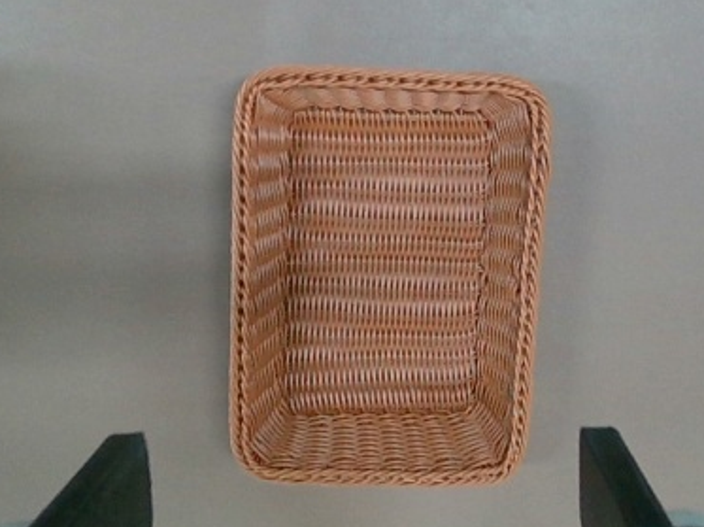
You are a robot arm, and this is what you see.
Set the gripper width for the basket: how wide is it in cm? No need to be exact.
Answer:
24 cm
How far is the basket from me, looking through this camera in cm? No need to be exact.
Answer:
64 cm
